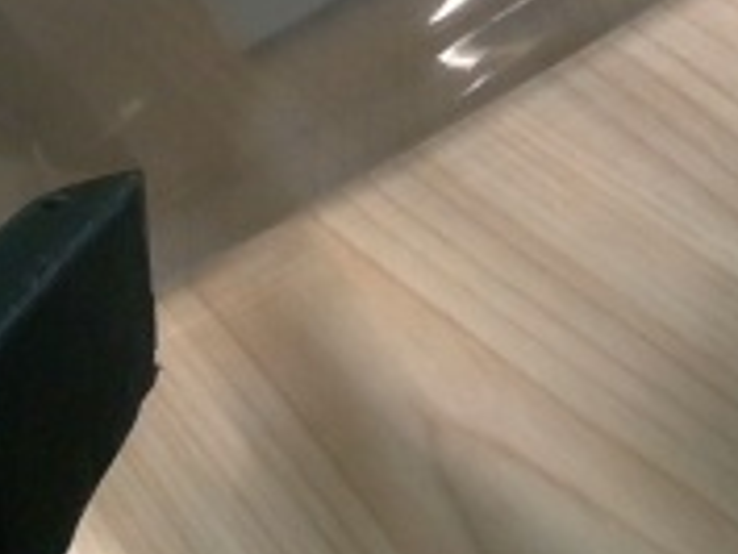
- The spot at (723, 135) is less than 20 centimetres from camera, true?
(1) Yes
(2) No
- 1
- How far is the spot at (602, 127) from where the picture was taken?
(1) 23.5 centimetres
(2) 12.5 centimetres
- 2
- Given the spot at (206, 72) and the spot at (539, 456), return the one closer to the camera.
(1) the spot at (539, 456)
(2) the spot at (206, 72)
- 1
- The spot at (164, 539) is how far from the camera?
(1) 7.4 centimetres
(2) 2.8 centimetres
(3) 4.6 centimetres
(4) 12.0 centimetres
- 4
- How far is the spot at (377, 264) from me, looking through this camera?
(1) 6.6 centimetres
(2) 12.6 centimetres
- 2
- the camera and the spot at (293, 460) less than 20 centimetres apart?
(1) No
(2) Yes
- 2
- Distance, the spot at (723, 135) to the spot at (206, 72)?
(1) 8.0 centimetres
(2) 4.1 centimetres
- 1
